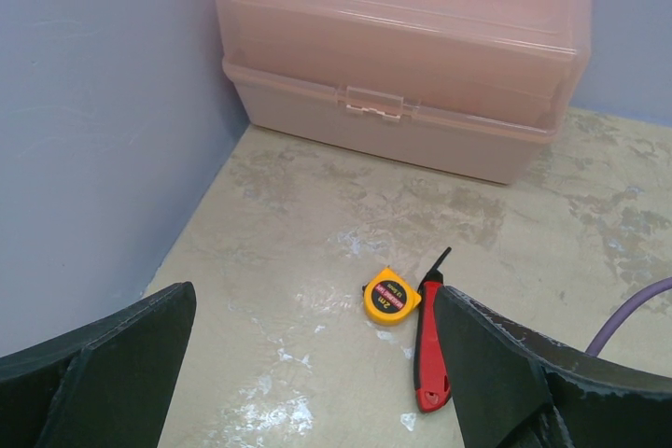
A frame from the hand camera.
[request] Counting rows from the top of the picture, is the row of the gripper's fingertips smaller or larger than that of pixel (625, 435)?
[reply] The row number is smaller for the gripper's fingertips.
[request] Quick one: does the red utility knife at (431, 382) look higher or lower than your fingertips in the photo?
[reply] The red utility knife at (431, 382) is lower in the photo.
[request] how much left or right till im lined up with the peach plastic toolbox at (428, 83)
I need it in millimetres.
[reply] Relative to the jaws, the side-to-side position of the peach plastic toolbox is 114 mm right.
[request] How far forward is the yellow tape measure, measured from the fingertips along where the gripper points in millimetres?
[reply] The gripper's remaining advance to be level with the yellow tape measure is 163 mm.
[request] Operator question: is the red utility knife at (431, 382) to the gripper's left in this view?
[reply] no
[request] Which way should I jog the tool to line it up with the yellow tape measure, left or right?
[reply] To reach the yellow tape measure, the hand has to go right.
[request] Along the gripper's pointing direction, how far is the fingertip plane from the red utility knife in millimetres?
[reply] Depth-wise, along the approach, the red utility knife lies in front of the fingers by 75 mm.
